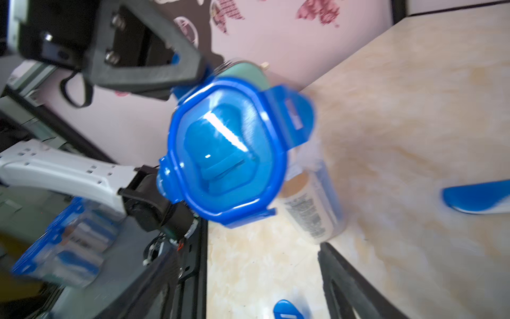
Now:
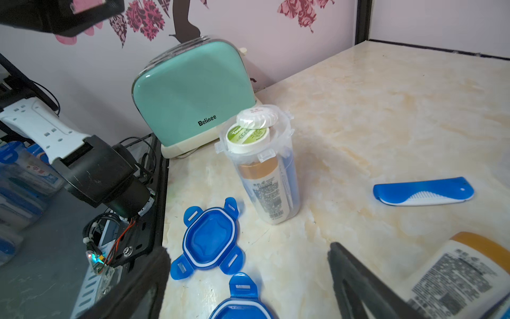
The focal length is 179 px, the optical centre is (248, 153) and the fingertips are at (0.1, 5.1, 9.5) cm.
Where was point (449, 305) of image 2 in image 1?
out of view
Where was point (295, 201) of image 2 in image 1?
[339, 216]
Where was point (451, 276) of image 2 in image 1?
out of view
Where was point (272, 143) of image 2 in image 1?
[296, 158]
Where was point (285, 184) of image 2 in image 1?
[323, 199]
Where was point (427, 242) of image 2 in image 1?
out of view
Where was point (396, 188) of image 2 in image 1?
[476, 190]
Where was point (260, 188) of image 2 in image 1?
[293, 206]
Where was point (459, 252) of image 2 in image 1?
out of view
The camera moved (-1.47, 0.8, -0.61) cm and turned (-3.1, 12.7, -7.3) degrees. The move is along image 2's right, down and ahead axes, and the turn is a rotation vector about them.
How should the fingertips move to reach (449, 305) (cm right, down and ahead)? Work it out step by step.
Match in image 1: out of view, so can't triangulate
Depth ≈ 14.1 cm
Right of the camera ≈ 15.9 cm
Down from the camera ≈ 11.2 cm
Offset = (right, down, depth) - fingertips = (15.9, 11.2, 14.1) - (0.1, 5.1, 9.5) = (15.8, 6.1, 4.6) cm
Would the fingertips close on that exact spot? no
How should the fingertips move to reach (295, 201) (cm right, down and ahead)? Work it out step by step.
Match in image 1: (339, 216)
Lens distortion: small
Without the rotation = (339, 216) rotated by (3.1, -12.7, 7.3) degrees = (285, 209)
Disparity in x = 285 - 295 = -10 px
Pixels from centre = 285 - 248 = 37 px
Depth = (focal length * move right - pixels from centre * move ahead) / disparity = (179 * (-1.47) - 37 * (-0.61)) / (-10) = (-263.13 - (-22.57)) / (-10) = -240.56 / (-10) = 24.1 cm
Right of the camera ≈ 6.3 cm
Down from the camera ≈ 6.0 cm
Offset = (right, down, depth) - fingertips = (6.3, 6.0, 24.1) - (0.1, 5.1, 9.5) = (6.2, 0.9, 14.6) cm
Would the fingertips close on that exact spot? no
